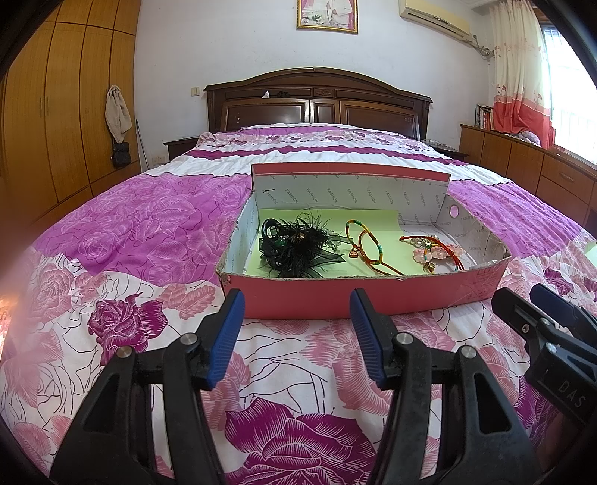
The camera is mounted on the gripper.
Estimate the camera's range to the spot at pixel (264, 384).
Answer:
12.2 cm
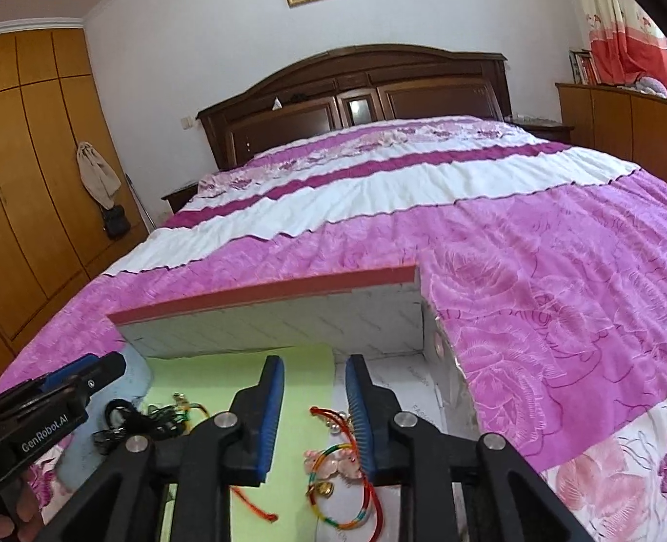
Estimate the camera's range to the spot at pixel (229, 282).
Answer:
38.0 cm
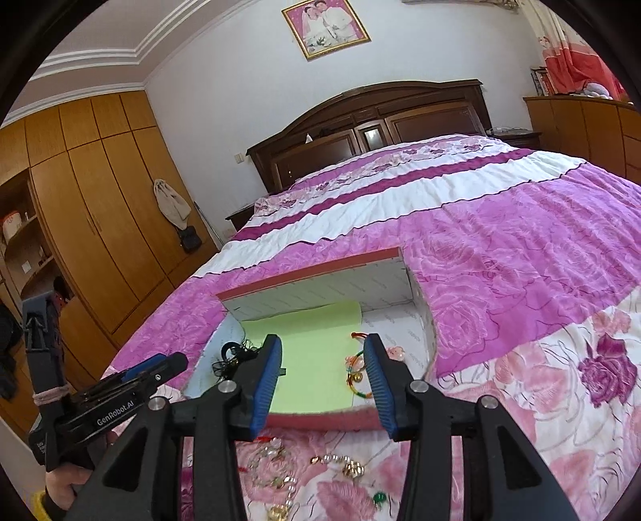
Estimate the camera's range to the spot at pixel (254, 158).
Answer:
190.3 cm
